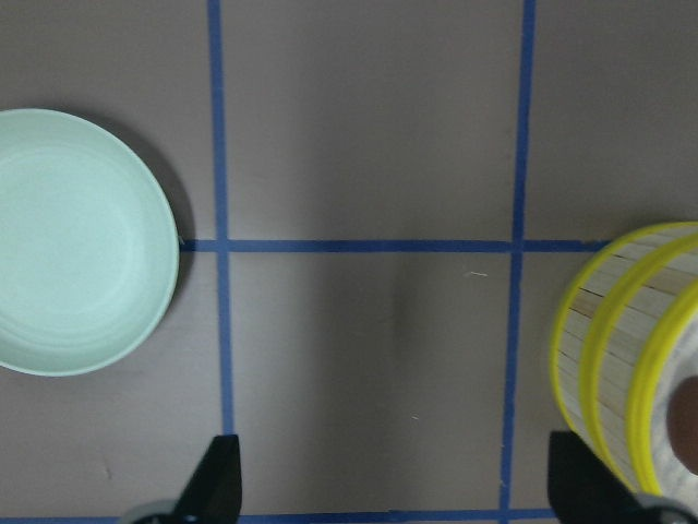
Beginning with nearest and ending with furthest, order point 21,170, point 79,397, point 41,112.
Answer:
point 41,112 < point 21,170 < point 79,397

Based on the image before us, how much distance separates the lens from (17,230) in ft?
1.30

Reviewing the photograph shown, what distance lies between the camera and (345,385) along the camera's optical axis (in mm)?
428

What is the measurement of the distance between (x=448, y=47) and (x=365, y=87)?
0.07 metres

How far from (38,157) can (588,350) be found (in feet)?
1.44

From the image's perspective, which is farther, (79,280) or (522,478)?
(522,478)

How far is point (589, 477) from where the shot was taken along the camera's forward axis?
0.401 ft

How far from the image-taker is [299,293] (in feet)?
1.36

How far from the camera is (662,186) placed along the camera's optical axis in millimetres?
417

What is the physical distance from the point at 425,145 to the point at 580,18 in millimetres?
157

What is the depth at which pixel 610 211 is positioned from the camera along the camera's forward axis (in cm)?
41.8

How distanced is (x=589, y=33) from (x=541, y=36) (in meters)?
0.04

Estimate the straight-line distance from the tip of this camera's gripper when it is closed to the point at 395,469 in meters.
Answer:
0.31

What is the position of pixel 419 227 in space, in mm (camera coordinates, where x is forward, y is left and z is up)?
(413, -54, 27)

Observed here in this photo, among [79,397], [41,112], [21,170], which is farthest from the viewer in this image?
[79,397]

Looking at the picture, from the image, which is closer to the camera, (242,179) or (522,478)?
(242,179)

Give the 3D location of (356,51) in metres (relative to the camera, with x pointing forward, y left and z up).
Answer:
(0.393, -0.002, 0.163)

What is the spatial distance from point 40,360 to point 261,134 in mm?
250

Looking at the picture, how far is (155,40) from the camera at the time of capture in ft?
1.26

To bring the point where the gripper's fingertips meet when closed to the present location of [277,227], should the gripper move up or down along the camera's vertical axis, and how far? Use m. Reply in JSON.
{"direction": "up", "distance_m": 0.086}

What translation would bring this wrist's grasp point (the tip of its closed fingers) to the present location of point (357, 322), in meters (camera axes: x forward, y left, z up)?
(0.261, 0.009, 0.007)

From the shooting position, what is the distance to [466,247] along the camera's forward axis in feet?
1.37

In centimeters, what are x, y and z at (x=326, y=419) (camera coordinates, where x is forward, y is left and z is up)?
(43.2, 2.3, -13.6)

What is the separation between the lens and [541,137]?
408 mm

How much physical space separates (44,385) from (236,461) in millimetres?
359

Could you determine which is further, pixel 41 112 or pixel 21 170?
pixel 21 170

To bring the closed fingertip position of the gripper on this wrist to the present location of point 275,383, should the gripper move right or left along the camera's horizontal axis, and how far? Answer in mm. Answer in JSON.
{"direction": "left", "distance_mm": 78}
